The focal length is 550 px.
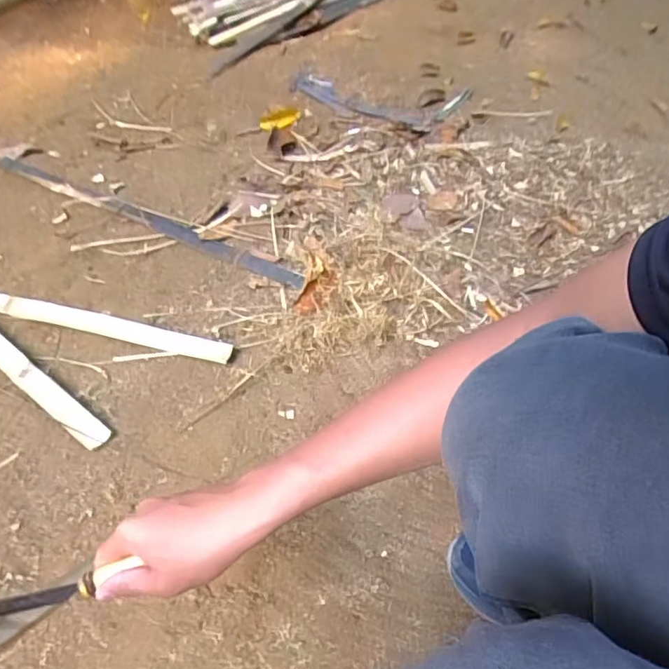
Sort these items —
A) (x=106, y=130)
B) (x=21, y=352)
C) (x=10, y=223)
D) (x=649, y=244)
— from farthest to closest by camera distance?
(x=106, y=130) → (x=10, y=223) → (x=21, y=352) → (x=649, y=244)

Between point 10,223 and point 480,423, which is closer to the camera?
point 480,423

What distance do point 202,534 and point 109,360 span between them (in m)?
0.563

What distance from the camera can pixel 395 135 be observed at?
135.1cm

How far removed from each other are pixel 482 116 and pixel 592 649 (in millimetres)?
1504

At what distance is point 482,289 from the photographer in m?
0.940

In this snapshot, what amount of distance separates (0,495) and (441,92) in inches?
57.54

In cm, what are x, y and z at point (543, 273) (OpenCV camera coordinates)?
(38.9, -11.1, 102.0)

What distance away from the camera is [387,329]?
0.840 meters

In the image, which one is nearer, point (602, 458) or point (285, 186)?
point (602, 458)

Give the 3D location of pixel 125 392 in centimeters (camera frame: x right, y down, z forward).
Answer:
(-31.5, 8.9, 82.8)

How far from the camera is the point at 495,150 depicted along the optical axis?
1304mm

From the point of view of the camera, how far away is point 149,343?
0.886 meters

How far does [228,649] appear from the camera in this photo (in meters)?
0.573

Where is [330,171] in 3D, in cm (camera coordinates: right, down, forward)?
(-0.7, -35.5, 125.1)

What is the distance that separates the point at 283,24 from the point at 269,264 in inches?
57.06

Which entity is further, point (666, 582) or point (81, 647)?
point (81, 647)

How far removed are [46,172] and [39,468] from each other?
82.8 cm

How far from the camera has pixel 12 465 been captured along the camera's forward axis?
0.729m

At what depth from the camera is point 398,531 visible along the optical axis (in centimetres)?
66.0

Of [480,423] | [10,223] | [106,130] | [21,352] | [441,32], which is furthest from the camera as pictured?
[441,32]

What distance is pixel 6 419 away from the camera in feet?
2.579

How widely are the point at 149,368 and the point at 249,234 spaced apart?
0.361 meters
